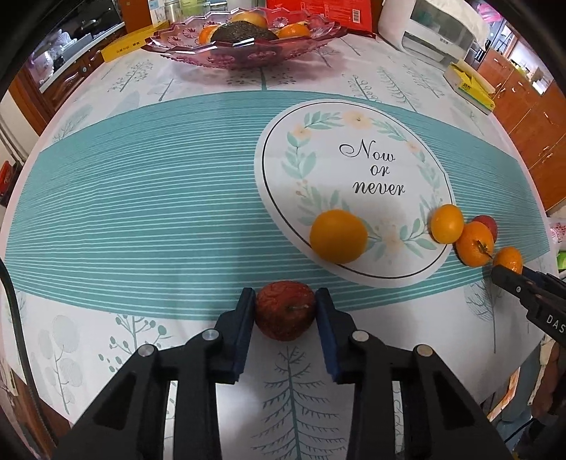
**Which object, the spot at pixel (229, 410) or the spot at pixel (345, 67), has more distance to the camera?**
It would be the spot at pixel (345, 67).

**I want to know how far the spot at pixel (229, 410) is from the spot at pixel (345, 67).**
About 0.421 metres.

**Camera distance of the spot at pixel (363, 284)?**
Roughly 0.138 metres from the viewpoint.

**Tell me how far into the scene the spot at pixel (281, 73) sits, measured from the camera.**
0.222 metres, roughly.

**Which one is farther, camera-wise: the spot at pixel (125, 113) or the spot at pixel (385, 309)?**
That would be the spot at pixel (125, 113).

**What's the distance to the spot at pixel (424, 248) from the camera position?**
Depth: 0.151 metres.

